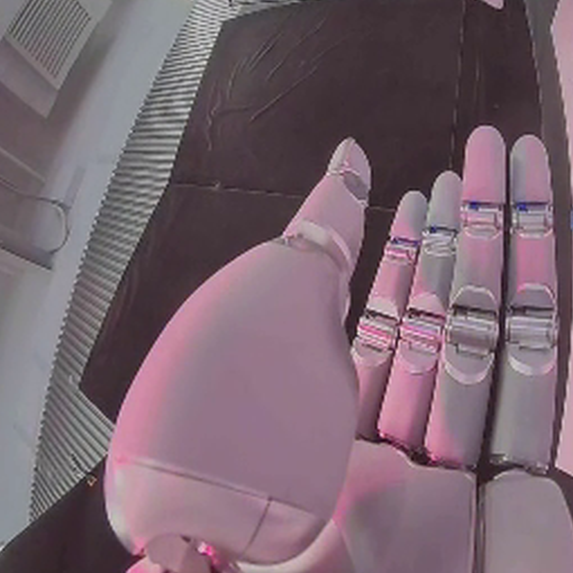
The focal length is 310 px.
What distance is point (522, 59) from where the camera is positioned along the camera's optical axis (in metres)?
0.63

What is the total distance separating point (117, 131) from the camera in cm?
149.4

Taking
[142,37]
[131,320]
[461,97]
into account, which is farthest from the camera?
[142,37]

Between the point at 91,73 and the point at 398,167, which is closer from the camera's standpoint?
the point at 398,167

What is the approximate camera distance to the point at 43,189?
177.0 centimetres

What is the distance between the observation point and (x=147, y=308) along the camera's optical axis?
41.07 inches

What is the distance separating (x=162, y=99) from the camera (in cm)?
134.7

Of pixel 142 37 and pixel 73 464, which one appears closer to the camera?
pixel 73 464

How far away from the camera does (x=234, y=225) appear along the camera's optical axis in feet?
3.08

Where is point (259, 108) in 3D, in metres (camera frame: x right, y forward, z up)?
(-0.101, 0.999, 0.493)

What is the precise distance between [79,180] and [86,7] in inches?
42.45

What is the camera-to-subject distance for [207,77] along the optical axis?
1175mm

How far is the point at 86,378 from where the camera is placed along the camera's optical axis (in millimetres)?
1124

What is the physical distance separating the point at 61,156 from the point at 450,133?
2.27m

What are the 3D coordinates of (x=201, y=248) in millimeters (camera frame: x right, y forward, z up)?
(-279, 984, 98)

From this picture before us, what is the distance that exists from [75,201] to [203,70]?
1032mm

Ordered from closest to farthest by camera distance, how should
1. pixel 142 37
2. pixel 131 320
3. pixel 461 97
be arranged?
pixel 461 97, pixel 131 320, pixel 142 37

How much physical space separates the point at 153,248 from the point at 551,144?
1.16m

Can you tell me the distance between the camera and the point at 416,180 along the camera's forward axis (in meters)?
0.71

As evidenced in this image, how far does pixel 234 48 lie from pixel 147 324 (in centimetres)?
95.5

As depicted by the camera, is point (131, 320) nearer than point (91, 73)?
Yes

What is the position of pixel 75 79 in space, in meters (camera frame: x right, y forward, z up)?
(-1.680, 1.882, 1.244)

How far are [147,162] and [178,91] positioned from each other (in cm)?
31.2
